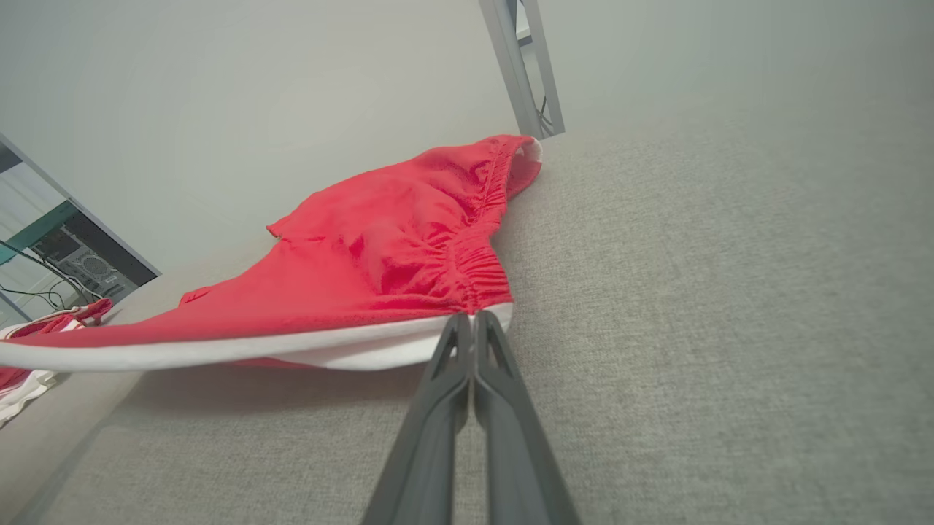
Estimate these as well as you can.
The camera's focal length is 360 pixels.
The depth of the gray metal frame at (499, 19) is 19.4 in.
